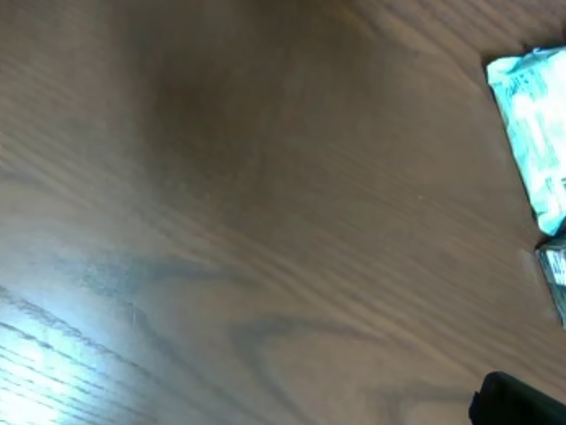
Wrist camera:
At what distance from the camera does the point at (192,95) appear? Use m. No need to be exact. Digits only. 0.33
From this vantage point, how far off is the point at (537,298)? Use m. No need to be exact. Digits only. 0.40
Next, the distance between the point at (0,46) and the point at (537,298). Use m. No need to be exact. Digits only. 0.40
